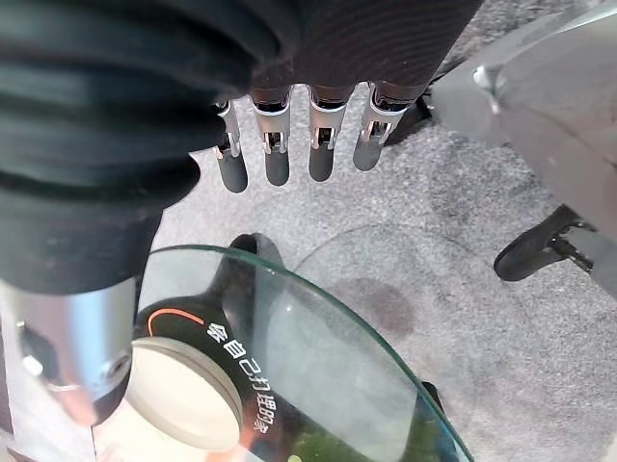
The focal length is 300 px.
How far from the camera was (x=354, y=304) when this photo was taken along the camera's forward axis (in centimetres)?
76.7

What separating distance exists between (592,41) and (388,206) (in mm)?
486

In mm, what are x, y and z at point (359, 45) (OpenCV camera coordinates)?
(15, -47, 71)

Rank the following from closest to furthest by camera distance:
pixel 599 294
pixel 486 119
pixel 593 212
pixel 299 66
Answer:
pixel 299 66, pixel 593 212, pixel 486 119, pixel 599 294

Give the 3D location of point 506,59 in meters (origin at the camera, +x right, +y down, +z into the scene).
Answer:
(0.154, -0.138, 0.222)

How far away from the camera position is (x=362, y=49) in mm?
73

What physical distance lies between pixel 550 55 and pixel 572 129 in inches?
1.88

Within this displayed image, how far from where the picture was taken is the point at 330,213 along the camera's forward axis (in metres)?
0.68

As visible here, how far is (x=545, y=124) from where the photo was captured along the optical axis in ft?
0.60

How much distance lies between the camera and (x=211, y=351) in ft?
1.26

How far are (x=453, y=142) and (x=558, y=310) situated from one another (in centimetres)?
41.2

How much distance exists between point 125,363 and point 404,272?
0.69 meters

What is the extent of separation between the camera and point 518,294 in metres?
0.64

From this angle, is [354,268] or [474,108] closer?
[474,108]

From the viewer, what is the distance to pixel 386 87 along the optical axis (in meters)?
0.09

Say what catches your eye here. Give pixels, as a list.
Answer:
- plate (184,390)

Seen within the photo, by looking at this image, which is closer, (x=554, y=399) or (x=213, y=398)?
(x=213, y=398)

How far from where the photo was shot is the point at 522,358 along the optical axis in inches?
27.45
